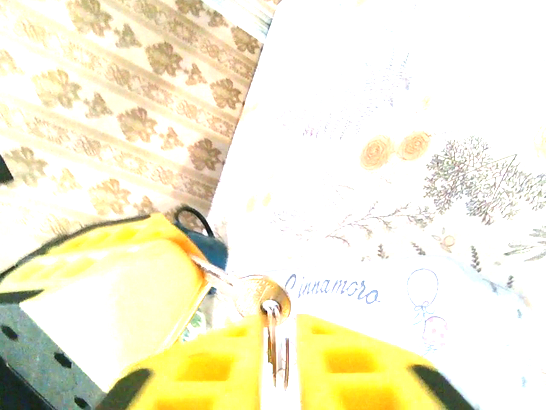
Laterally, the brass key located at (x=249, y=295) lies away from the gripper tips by 0.3 inches to the left.
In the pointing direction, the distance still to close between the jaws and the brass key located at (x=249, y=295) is 0.3 inches.
